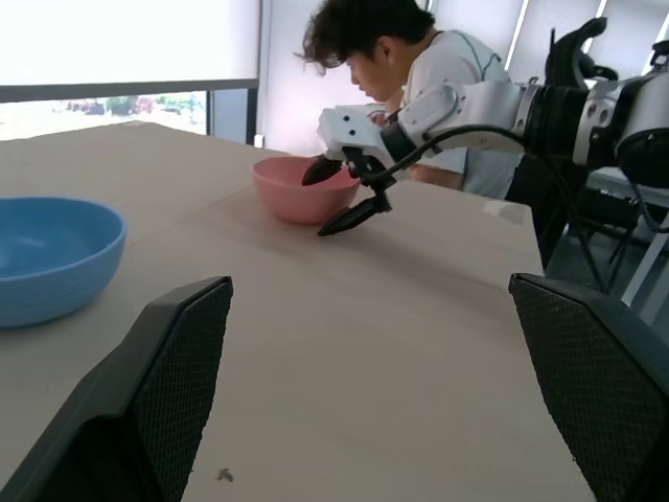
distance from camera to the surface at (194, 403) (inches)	3.1
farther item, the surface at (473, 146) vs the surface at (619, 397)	surface at (473, 146)
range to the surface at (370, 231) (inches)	19.0
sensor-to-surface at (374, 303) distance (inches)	13.8
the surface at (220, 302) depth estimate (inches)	3.7
